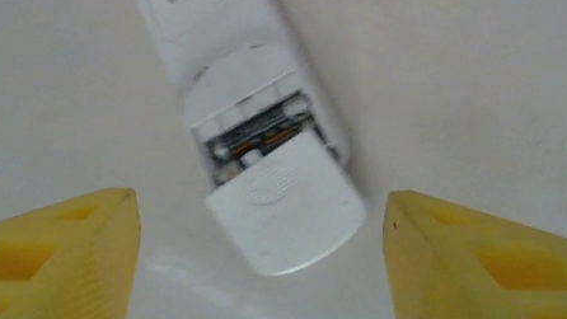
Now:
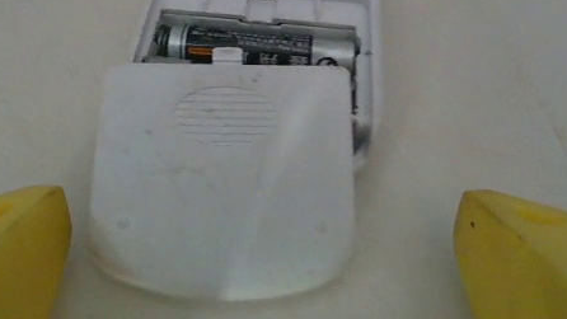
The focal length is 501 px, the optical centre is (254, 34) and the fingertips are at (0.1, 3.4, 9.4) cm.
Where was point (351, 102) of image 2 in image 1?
[321, 139]
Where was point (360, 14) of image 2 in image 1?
[297, 79]
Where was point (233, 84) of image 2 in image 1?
[263, 167]
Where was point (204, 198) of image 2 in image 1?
[287, 224]
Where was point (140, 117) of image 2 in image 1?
[237, 210]
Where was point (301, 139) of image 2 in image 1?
[310, 172]
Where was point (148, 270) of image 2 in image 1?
[285, 265]
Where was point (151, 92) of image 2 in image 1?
[234, 196]
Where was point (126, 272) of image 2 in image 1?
[277, 271]
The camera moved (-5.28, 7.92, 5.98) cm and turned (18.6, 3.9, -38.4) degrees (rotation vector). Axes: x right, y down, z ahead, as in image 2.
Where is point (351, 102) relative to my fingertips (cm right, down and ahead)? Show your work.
In image 1: (321, 139)
Lens distortion: small
With the camera's turn undone = (321, 139) rotated by (-18.6, -3.9, 38.4) degrees = (147, 326)
Parallax in y = 326 - 102 = 224 px
Pixels from centre = 326 - 34 = 292 px
Depth = (focal length * move down - pixels from centre * move ahead) / parallax = (501 * 7.92 - 292 * 5.98) / 224 = (3967.92 - 1746.16) / 224 = 2221.76 / 224 = 9.9 cm
Right of the camera = (x - centre x) * depth / focal length = (351 - 254) * 9.9 / 501 = 1.9 cm
Down from the camera = (y - centre y) * depth / focal length = (102 - 34) * 9.9 / 501 = 1.3 cm
Offset = (right, down, depth) - fingertips = (1.9, 1.3, 9.9) - (0.1, 3.4, 9.4) = (1.8, -2.1, 0.5) cm
Between the fingers? maybe
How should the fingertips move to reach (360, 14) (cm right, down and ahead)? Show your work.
In image 1: (297, 79)
Lens distortion: small
With the camera's turn undone = (297, 79) rotated by (-18.6, -3.9, 38.4) degrees = (171, 249)
Parallax in y = 249 - 14 = 235 px
Pixels from centre = 249 - 34 = 215 px
Depth = (focal length * move down - pixels from centre * move ahead) / parallax = (501 * 7.92 - 215 * 5.98) / 235 = (3967.92 - 1285.7) / 235 = 2682.22 / 235 = 11.4 cm
Right of the camera = (x - centre x) * depth / focal length = (360 - 254) * 11.4 / 501 = 2.4 cm
Down from the camera = (y - centre y) * depth / focal length = (14 - 34) * 11.4 / 501 = -0.5 cm
Offset = (right, down, depth) - fingertips = (2.4, -0.5, 11.4) - (0.1, 3.4, 9.4) = (2.3, -3.9, 2.0) cm
Between the fingers? no
